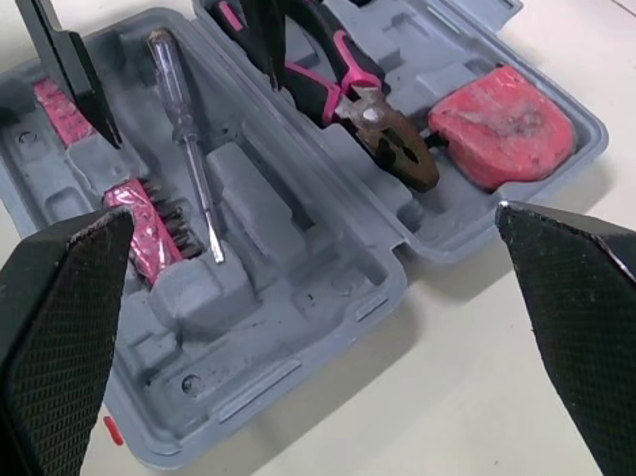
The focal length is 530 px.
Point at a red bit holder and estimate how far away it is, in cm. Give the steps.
Position in the image: (506, 133)
Edges: (469, 84), (540, 179)
Size in pixels = √((540 - 469)² + (179 - 84)²) = 119 px
True size ≈ 5.7 cm
Depth = focal length · true size / size in pixels = 530 · 5.7 / 119 = 25.4 cm
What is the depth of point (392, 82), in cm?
27.6
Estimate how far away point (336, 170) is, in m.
0.24
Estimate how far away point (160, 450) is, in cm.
17.7
